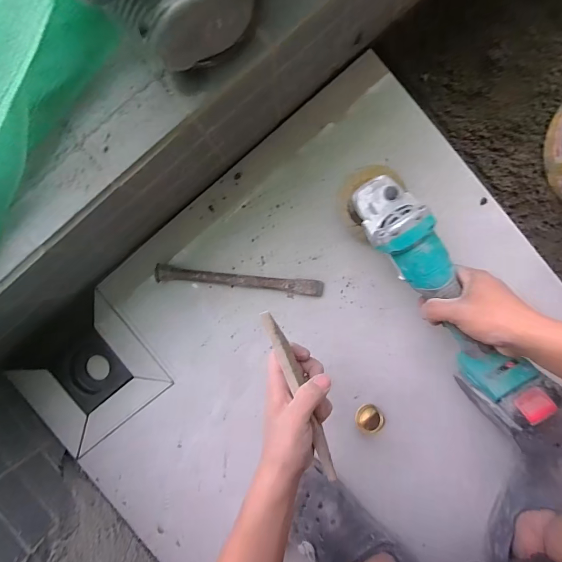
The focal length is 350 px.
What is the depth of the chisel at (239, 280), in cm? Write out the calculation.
Edge pixels: (154, 272), (324, 288)
True span: about 25.2 cm
Span in the image = sqrt((324 - 154)^2 + (288 - 272)^2) = 171 px
Distance from the camera = focal length * true span / span in the image = 350 * 25.2 / 171 = 51.6 cm
